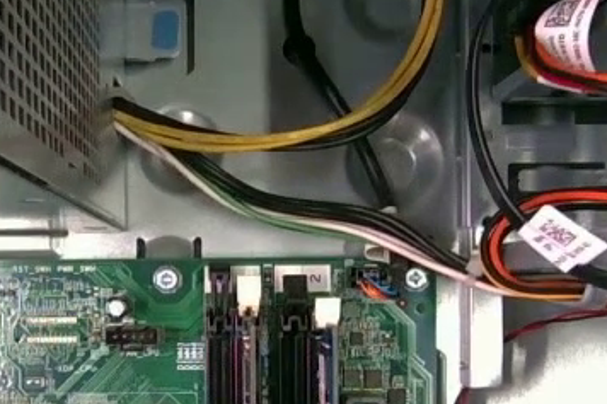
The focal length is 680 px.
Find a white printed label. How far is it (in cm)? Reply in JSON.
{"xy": [563, 241], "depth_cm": 12.6}
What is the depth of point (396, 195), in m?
0.21
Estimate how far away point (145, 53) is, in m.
0.21
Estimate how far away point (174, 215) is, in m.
0.21
